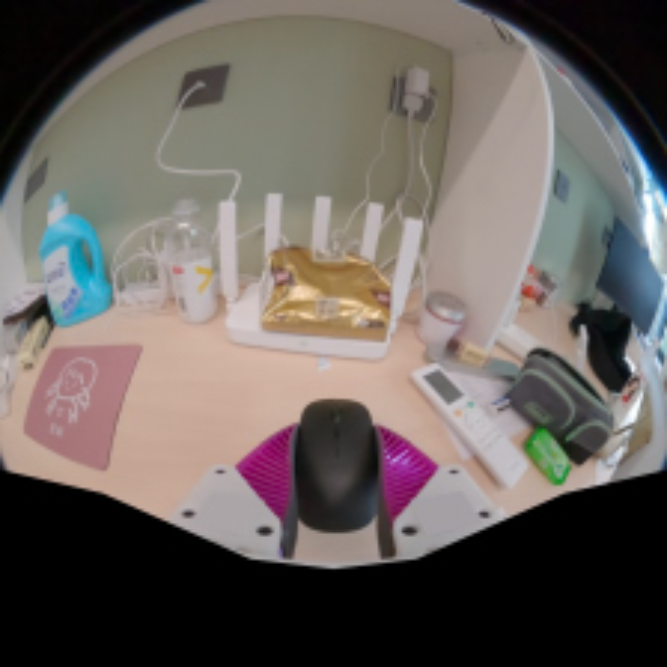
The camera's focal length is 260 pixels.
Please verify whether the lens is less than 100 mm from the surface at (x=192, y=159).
no
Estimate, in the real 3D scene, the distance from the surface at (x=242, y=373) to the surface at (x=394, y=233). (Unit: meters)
0.378 m
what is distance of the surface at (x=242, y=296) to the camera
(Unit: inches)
14.9 in
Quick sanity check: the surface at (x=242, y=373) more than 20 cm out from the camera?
yes
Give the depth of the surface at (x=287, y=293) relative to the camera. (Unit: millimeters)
309 mm
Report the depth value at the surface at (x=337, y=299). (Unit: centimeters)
31.1 cm
